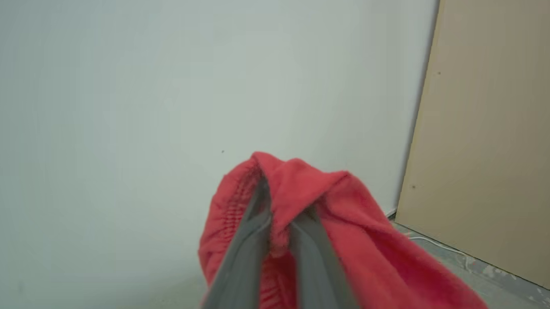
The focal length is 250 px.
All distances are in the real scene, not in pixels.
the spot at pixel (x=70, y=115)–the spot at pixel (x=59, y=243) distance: 18 cm
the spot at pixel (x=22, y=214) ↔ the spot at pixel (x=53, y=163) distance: 8 cm
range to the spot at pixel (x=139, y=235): 38 cm
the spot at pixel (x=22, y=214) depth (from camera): 31 cm
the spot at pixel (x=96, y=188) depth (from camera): 34 cm
